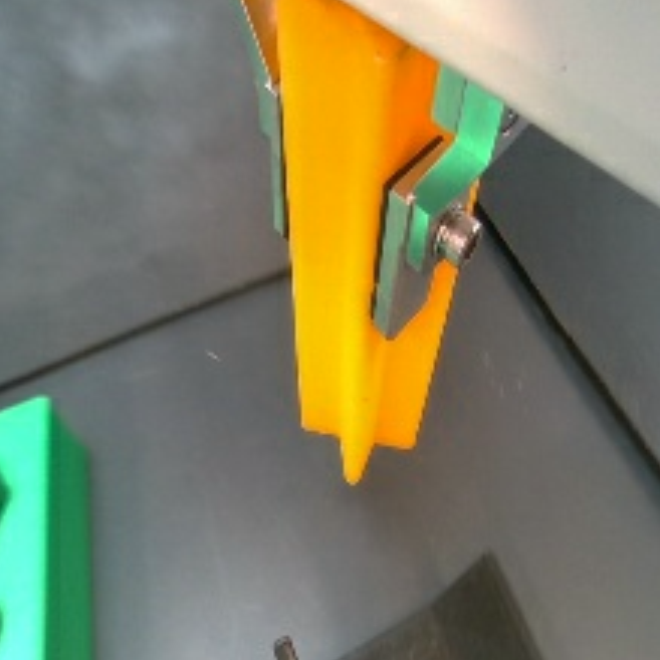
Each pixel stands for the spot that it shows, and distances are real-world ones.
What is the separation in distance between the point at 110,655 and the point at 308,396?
16.5cm

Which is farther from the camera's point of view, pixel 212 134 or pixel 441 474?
pixel 212 134

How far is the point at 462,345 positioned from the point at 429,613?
0.464 feet

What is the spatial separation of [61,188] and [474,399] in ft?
0.981

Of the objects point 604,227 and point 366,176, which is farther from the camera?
point 604,227

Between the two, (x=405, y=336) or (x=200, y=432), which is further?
(x=200, y=432)

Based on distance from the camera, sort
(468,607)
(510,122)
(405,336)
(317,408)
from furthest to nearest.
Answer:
(468,607) > (317,408) > (405,336) > (510,122)

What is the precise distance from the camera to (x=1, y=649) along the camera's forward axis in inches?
7.85

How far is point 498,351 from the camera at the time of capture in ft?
1.068

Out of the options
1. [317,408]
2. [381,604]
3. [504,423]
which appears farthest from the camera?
[504,423]

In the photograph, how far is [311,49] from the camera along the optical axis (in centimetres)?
10.6

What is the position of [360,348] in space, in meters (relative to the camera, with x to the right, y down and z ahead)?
(0.010, 0.004, 0.153)

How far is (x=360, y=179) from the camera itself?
0.388 feet

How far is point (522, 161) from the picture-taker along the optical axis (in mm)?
361

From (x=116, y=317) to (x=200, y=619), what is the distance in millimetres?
174

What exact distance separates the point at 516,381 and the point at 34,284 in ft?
1.091

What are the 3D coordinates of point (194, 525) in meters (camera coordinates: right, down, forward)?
(-0.081, 0.088, 0.275)

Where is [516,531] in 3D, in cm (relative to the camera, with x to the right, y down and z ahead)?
(10.5, 8.6, 26.5)

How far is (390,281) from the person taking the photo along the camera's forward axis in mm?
127

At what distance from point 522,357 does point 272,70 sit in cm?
25.7

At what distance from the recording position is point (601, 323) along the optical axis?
30.4 centimetres

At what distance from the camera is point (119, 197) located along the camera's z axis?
33.0cm

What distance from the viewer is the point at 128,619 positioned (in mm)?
250
